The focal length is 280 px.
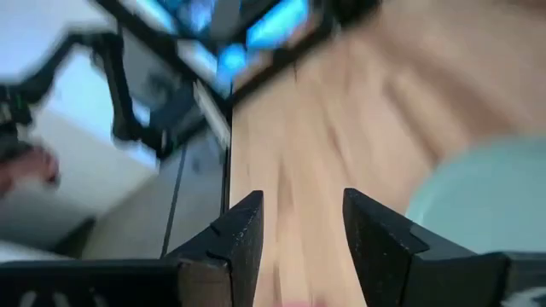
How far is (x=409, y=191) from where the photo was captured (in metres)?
0.308

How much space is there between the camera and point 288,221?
39.2 centimetres

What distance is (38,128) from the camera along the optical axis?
246.9 cm

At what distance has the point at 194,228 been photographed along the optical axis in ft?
6.528

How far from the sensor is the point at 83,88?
2486 mm

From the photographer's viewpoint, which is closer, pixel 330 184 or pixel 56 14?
pixel 330 184

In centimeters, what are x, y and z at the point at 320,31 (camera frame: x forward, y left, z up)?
(61.8, -9.5, 27.5)

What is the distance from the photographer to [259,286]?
1.188 feet

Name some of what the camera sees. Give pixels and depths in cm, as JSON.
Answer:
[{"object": "teal plate", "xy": [486, 200], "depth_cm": 25.5}]

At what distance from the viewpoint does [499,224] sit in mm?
240

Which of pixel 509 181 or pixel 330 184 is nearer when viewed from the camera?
pixel 509 181

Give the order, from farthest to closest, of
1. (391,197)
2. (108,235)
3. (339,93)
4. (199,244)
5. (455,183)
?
(108,235) → (339,93) → (391,197) → (455,183) → (199,244)

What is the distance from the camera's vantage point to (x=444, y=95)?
1.140 feet

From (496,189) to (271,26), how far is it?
774 millimetres

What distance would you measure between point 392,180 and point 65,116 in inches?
119.39

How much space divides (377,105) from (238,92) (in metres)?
0.398

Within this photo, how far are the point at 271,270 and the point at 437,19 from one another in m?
0.454

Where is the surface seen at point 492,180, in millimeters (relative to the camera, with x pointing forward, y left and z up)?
(261, -205, -24)
